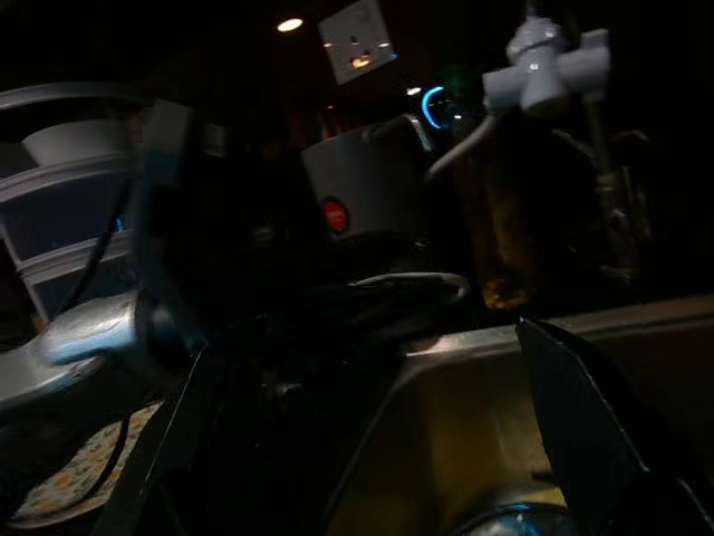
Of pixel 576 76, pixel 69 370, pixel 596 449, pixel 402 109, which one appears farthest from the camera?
pixel 402 109

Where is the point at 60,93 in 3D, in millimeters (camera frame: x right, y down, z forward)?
(-359, -202, 562)

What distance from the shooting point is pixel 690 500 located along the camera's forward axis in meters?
0.06

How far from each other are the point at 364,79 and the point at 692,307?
1.407ft

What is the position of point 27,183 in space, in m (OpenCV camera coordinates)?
(-0.417, -0.094, 0.585)

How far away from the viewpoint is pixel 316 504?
0.29 metres

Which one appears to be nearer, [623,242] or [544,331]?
[544,331]

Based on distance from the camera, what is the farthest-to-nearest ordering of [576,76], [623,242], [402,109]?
[402,109], [623,242], [576,76]

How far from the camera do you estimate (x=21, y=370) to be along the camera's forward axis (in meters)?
0.21

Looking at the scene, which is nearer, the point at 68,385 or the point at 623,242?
the point at 68,385

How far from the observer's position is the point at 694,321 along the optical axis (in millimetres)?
373

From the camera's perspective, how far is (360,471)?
12.86 inches

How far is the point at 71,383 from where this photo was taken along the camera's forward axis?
0.21 metres

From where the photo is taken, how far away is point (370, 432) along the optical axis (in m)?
0.35

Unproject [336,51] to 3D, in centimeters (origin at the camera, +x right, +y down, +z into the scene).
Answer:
(-2.1, -26.2, 58.0)

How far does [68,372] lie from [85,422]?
0.111 ft

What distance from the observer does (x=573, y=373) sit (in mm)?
83

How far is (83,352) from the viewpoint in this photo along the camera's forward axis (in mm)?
204

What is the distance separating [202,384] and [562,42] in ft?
1.11

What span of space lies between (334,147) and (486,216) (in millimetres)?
183

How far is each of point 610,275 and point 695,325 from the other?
0.354 feet

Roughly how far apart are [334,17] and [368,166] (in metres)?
0.21

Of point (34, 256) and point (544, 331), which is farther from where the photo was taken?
point (34, 256)
